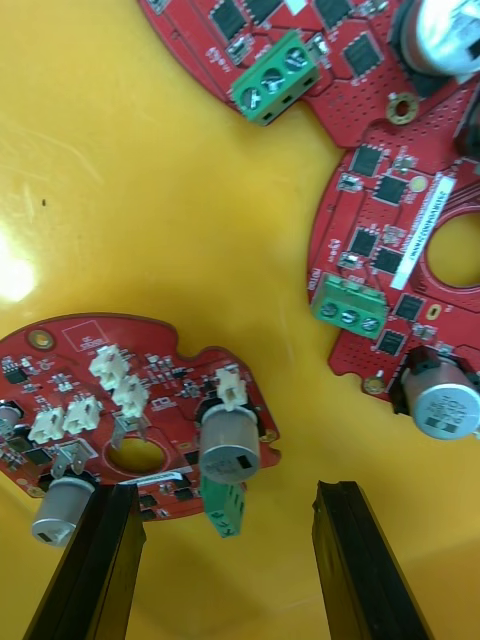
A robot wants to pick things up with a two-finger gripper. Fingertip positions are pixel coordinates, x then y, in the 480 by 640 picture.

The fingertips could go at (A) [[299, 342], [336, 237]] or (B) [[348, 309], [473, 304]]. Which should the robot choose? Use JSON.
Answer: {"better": "A", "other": "finger_hits_object"}

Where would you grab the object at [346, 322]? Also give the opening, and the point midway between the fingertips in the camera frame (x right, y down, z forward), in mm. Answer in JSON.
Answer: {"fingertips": [[324, 351], [371, 243]], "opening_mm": 31, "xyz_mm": [29, -2, 99]}

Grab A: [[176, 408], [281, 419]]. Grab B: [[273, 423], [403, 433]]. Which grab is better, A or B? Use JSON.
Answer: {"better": "A", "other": "misses"}

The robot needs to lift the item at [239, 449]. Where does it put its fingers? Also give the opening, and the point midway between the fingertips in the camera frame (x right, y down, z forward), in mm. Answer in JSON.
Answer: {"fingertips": [[161, 404], [297, 420]], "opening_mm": 38, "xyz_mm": [0, 28, 108]}

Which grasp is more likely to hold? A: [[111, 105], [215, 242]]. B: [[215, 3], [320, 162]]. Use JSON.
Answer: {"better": "B", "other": "misses"}

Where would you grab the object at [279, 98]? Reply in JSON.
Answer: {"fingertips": [[220, 14], [319, 152]]}

